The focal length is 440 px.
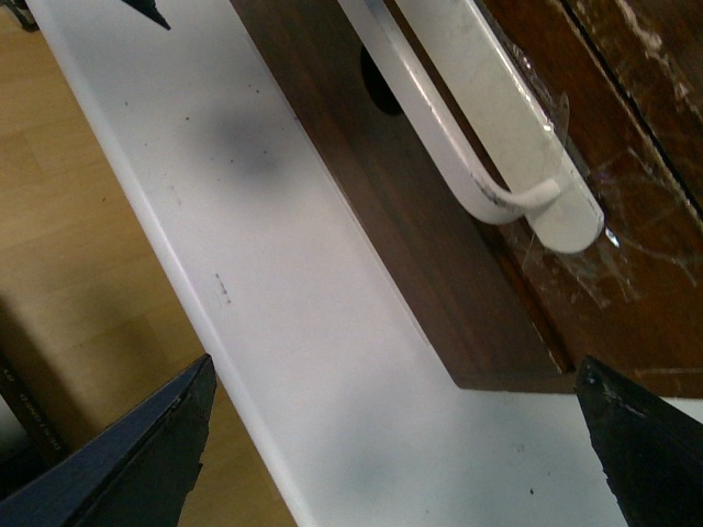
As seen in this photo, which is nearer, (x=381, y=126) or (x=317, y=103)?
(x=381, y=126)

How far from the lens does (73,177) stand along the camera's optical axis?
38.77 inches

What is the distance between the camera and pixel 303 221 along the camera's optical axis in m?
0.30

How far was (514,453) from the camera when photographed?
0.995ft

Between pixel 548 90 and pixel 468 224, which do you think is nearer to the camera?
pixel 548 90

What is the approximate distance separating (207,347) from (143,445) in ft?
0.68

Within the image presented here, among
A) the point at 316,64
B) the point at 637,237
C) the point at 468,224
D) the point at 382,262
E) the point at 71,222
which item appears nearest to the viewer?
the point at 637,237

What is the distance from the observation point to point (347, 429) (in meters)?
0.27

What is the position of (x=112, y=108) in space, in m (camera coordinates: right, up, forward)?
(-0.156, 0.105, 0.282)

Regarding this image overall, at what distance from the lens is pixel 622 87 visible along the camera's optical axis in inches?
4.91

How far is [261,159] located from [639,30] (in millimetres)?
232

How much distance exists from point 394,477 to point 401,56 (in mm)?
241

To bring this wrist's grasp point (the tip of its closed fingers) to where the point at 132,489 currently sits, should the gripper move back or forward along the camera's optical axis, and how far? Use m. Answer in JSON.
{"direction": "back", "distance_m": 0.032}

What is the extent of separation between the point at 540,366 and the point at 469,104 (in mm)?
122

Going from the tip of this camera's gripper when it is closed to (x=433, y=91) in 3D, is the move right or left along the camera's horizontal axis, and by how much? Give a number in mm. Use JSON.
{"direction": "right", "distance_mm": 19}

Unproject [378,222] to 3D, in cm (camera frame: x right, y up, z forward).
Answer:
(1.7, 3.0, 28.1)

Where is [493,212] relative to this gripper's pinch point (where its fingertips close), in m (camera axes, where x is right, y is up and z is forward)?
(0.040, 0.042, 0.047)

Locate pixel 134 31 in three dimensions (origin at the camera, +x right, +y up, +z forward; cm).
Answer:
(-15.0, 16.4, 29.9)

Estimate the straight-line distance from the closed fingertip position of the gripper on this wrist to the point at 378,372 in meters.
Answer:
0.19

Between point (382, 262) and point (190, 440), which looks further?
point (382, 262)

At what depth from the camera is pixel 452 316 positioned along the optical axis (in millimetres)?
255

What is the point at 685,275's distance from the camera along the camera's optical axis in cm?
13.3

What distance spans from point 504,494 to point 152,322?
863 mm

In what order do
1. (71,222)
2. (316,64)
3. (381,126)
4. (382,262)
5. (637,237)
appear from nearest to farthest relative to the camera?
(637,237)
(381,126)
(316,64)
(382,262)
(71,222)

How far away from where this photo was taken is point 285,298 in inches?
11.12

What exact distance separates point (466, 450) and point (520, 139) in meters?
0.22

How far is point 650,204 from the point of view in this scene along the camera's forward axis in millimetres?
132
